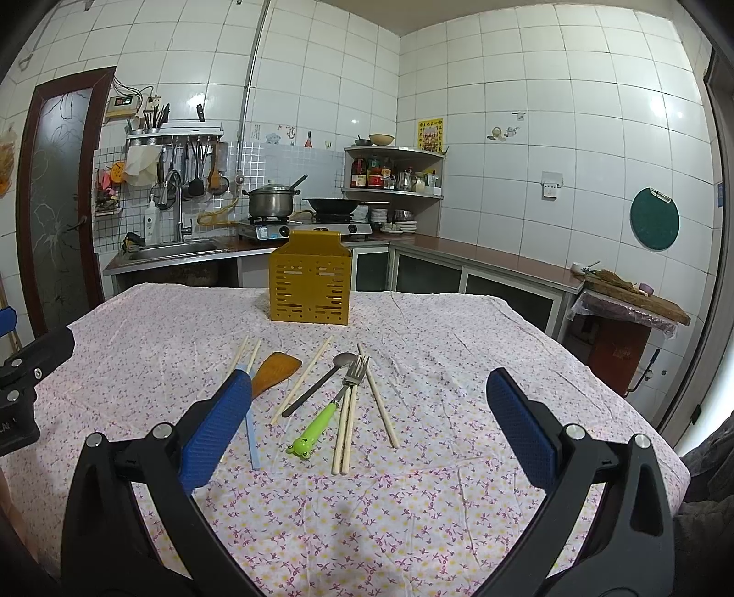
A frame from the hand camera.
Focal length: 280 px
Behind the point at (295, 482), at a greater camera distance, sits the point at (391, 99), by 6.0 ft.
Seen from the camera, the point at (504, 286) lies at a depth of 3.9 ft.
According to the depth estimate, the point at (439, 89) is 5.7 ft from the camera.
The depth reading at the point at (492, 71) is 4.5 ft.
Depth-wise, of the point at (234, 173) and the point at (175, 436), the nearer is the point at (175, 436).
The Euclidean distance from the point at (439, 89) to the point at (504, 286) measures 5.5 ft.
